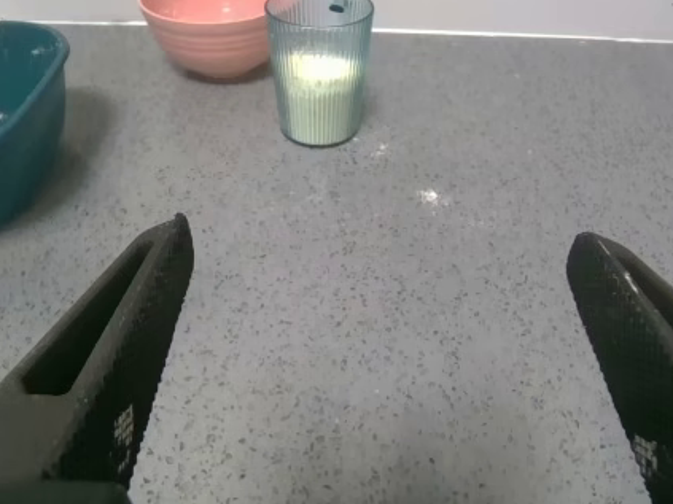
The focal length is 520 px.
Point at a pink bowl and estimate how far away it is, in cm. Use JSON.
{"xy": [229, 45], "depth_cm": 47.2}
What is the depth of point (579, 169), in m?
0.439
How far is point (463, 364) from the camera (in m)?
0.305
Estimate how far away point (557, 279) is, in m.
0.354
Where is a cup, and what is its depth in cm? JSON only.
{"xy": [311, 29], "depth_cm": 36.9}
